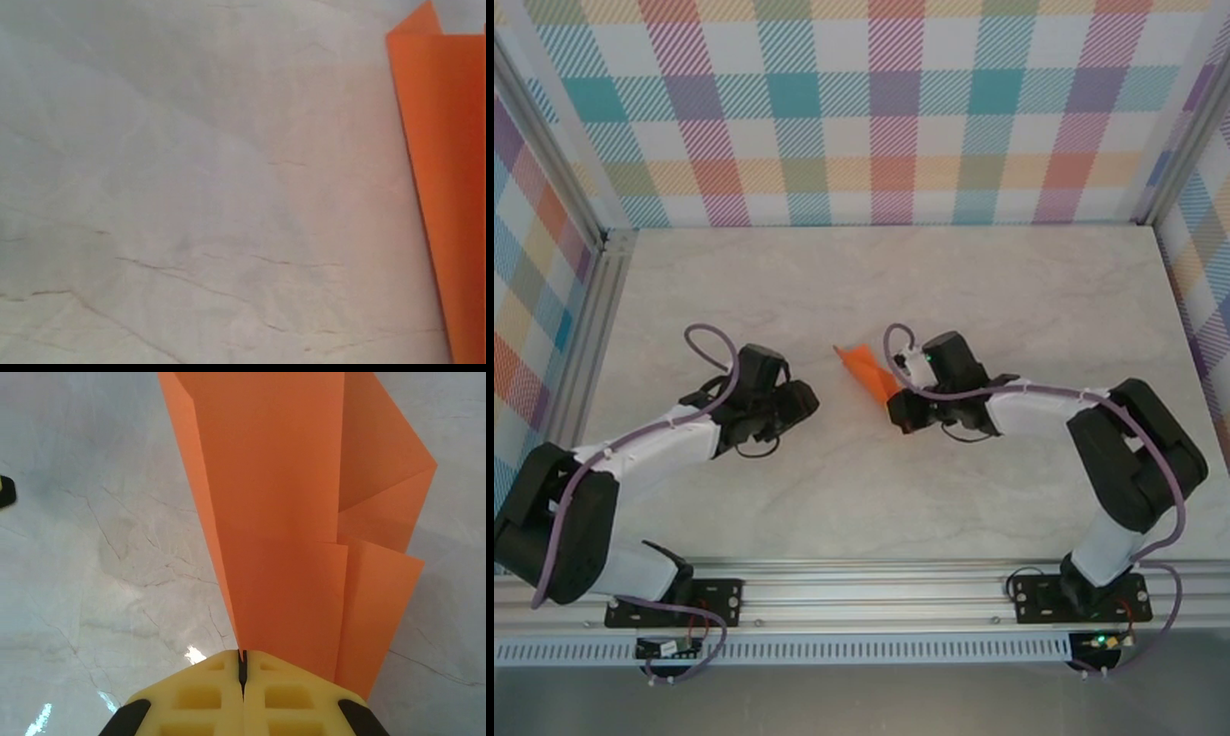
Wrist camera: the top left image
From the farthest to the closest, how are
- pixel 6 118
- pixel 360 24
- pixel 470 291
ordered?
pixel 470 291 > pixel 360 24 > pixel 6 118

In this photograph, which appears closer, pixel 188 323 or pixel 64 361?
pixel 64 361

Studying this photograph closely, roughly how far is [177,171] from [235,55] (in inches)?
1.61

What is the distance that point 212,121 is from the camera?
14.5 cm

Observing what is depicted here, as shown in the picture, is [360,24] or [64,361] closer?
[64,361]

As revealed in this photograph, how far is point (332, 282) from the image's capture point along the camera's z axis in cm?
17.7

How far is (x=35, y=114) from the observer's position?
0.381 ft

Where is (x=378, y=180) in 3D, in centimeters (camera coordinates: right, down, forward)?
(5.3, 0.0, 18.8)

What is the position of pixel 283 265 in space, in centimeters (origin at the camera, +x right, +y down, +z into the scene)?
(1.4, 2.9, 16.3)

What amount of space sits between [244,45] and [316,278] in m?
0.085

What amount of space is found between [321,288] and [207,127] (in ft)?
0.246

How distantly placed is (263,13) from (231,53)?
0.018 m

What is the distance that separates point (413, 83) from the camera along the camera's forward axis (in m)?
0.191

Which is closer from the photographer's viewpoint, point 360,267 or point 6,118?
point 6,118

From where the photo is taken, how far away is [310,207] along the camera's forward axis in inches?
6.65

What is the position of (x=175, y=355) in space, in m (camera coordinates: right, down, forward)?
(-0.021, 0.054, 0.141)

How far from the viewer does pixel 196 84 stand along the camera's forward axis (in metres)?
0.141

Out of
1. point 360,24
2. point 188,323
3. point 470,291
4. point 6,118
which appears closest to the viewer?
point 6,118

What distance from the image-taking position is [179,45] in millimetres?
138

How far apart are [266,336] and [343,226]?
1.99 inches

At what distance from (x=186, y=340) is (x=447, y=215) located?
0.404 ft

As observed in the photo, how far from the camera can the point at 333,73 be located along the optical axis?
0.564 feet

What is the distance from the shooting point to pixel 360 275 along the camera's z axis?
0.609 ft
